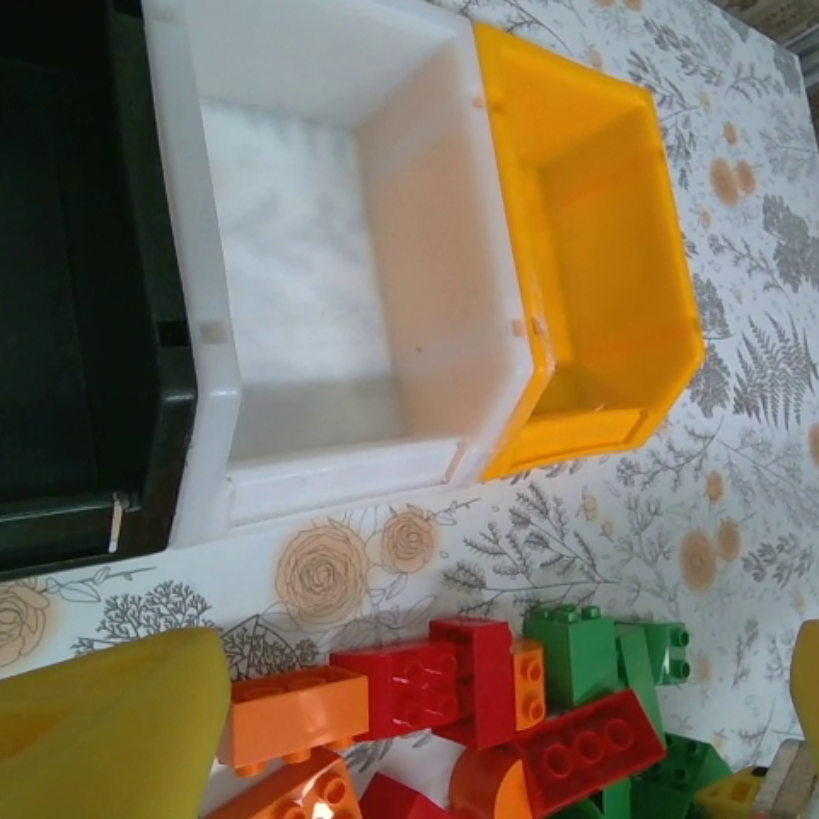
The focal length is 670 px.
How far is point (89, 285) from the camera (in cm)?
21.0
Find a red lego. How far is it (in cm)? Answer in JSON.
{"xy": [413, 674], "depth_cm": 26.1}
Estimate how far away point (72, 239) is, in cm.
22.1
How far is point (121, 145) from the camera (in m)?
0.17
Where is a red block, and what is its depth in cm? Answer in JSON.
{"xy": [485, 664], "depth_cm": 27.1}
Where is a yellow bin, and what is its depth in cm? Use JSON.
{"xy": [580, 152], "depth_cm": 35.8}
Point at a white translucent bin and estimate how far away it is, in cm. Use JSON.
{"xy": [364, 362], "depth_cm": 29.2}
